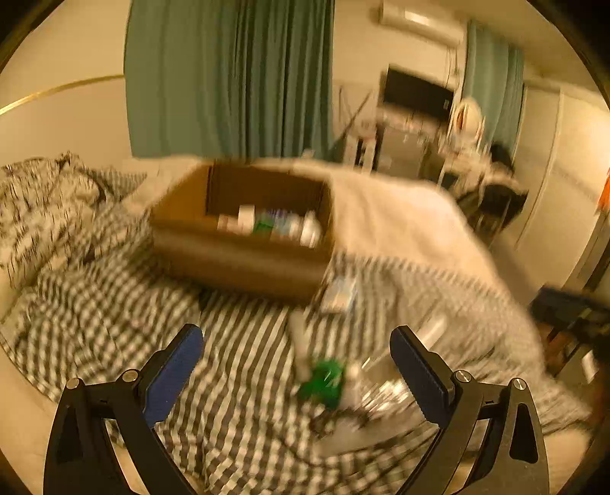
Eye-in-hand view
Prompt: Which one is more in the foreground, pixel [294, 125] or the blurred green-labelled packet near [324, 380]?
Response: the blurred green-labelled packet near [324, 380]

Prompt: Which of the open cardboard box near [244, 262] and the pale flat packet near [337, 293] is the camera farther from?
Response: the pale flat packet

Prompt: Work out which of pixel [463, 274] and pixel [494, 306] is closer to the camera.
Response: pixel [494, 306]

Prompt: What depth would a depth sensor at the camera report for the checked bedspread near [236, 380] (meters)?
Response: approx. 0.285 m

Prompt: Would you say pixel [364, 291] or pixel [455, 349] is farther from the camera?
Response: pixel [364, 291]

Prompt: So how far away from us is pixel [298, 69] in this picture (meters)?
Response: approx. 1.769 m

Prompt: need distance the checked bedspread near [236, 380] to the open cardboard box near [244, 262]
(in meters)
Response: approx. 0.167 m

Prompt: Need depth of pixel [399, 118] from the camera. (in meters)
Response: approx. 1.864 m

